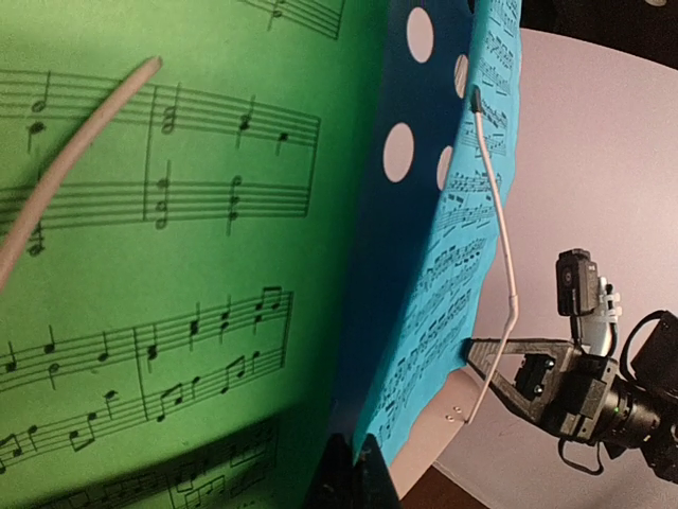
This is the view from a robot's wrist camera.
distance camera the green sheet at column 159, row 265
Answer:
58 mm
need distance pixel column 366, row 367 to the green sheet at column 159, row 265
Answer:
72 mm
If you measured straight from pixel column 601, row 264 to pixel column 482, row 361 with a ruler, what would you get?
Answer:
454 mm
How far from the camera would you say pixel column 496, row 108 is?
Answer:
158 mm
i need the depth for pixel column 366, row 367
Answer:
109 mm
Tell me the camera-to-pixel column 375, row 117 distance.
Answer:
91 mm
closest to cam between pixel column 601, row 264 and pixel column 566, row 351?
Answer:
pixel column 566, row 351
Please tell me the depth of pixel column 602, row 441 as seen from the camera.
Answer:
222 mm
